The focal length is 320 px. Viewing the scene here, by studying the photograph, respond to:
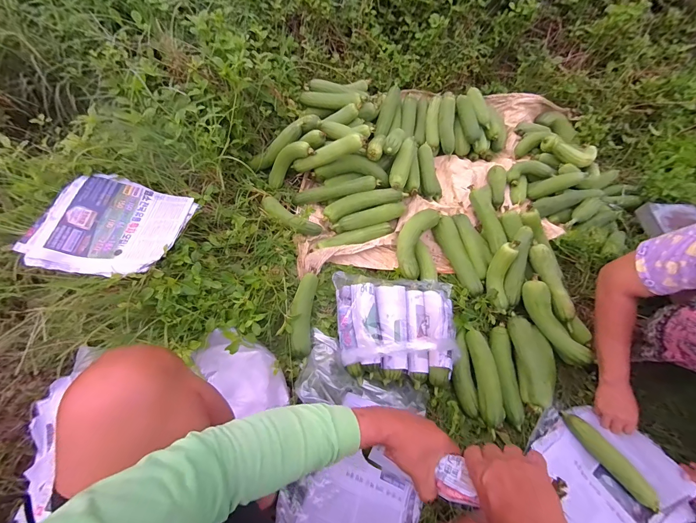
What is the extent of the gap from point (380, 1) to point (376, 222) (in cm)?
89.9

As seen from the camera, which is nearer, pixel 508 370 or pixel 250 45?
pixel 508 370

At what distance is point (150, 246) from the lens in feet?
2.52

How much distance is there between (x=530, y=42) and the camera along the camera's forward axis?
1220mm

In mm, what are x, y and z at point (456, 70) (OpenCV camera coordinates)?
(430, -760, 1262)

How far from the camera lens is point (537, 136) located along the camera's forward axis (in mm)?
1152

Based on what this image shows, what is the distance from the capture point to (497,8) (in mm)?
1276

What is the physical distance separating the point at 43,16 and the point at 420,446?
1.65 meters

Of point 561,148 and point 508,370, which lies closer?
point 508,370

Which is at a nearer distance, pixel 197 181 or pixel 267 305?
pixel 267 305

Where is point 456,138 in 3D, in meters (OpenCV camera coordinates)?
(0.404, -0.454, 1.174)

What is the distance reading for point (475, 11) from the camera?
1206 millimetres

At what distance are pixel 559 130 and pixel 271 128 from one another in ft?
3.65

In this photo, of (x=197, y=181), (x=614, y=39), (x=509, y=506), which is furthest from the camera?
(x=614, y=39)

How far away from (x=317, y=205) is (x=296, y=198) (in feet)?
0.24

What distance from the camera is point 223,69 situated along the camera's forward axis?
894mm

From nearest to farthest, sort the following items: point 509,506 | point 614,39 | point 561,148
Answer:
point 509,506 → point 561,148 → point 614,39

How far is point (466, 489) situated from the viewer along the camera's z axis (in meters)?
0.43

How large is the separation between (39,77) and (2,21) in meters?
0.23

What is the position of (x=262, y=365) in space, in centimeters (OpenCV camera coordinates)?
(-19.3, 23.4, 71.3)

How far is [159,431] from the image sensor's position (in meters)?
0.35

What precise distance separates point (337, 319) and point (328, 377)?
15.3cm

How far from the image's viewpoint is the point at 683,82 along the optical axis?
1187mm
